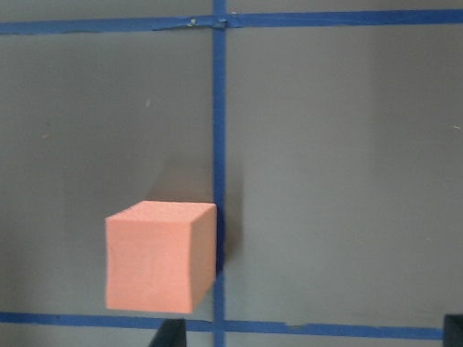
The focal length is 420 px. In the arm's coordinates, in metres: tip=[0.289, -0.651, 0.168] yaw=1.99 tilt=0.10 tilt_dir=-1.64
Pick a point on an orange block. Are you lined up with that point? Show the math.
Orange block: pixel (161, 242)
Spot straight below the gripper: (316, 237)
Gap right in the image ~ -0.099 m
Gap up in the image ~ 0.010 m
Image right, in the arm's axes = (cos(yaw), sin(yaw)) = (cos(1.99), sin(1.99)) = (-0.407, 0.913)
Image up, in the arm's axes = (-sin(yaw), cos(yaw)) = (-0.913, -0.407)
Move = gap right * image right + gap up * image up = -0.099 * (-0.407, 0.913) + 0.010 * (-0.913, -0.407) = (0.031, -0.094) m
New position = tip + move = (0.289, -0.651) + (0.031, -0.094) = (0.320, -0.745) m
Length of the move = sqrt(0.031**2 + (-0.094)**2) = 0.099 m
Lined up (within 0.02 m)? 0.099 >= 0.02, so no
